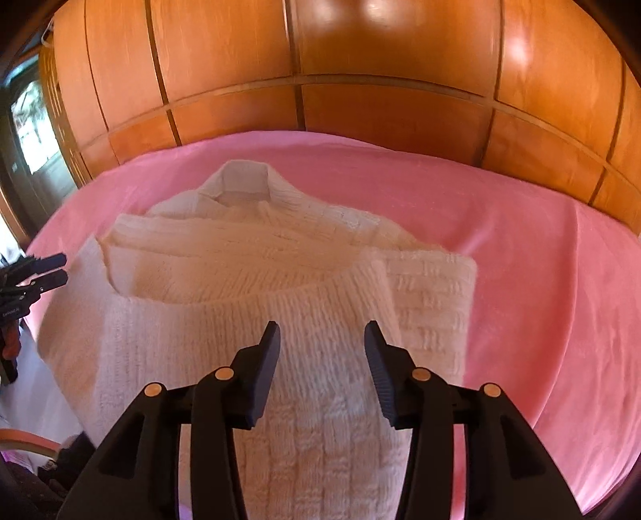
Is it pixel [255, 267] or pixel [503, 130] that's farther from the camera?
Pixel [503, 130]
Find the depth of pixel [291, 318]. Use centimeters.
Approx. 15.5 cm
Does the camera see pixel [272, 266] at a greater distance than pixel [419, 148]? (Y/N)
N
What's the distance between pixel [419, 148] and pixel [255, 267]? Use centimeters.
Approx. 42.6 cm
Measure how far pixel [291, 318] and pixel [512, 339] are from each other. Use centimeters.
Approx. 18.5 cm
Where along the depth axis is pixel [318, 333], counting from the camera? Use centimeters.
Approx. 14.8 cm
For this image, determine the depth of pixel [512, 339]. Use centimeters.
Approx. 15.7 cm
